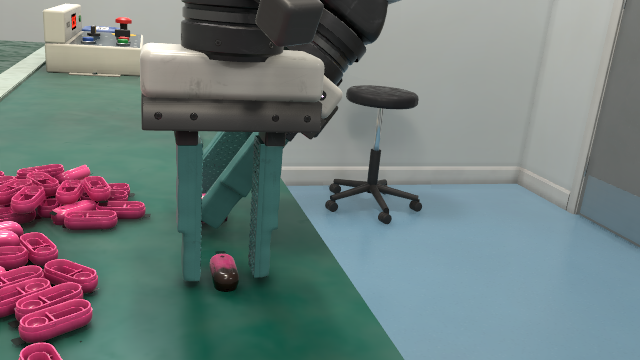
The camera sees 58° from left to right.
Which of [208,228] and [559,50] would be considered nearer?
[208,228]

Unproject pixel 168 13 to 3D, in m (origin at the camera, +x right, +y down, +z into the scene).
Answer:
(-0.677, -0.744, 2.591)

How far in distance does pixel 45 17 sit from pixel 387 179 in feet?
7.250

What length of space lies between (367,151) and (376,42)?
0.565 meters

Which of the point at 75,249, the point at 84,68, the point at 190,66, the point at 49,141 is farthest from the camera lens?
the point at 84,68

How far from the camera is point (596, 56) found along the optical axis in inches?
110.27

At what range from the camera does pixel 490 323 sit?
185.1 centimetres

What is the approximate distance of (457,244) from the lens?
2.444 metres

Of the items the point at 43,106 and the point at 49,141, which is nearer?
the point at 49,141

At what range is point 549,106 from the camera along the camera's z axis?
10.269ft

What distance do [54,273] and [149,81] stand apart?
0.147 metres

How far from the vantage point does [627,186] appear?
2.627 metres

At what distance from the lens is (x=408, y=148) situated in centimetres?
313.6

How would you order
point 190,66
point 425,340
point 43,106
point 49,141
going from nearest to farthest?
point 190,66 → point 49,141 → point 43,106 → point 425,340

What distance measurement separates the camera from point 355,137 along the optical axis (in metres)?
3.030

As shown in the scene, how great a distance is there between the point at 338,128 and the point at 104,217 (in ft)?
8.357

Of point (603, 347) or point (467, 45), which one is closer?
point (603, 347)

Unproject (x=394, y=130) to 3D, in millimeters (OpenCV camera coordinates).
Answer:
(395, -263, 3079)

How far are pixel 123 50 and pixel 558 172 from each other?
2.503 metres

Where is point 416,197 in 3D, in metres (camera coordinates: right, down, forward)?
(0.460, 0.083, 2.768)

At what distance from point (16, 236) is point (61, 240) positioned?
38mm

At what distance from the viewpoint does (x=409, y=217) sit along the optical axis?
2.704 meters

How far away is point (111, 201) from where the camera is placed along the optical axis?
0.508 meters
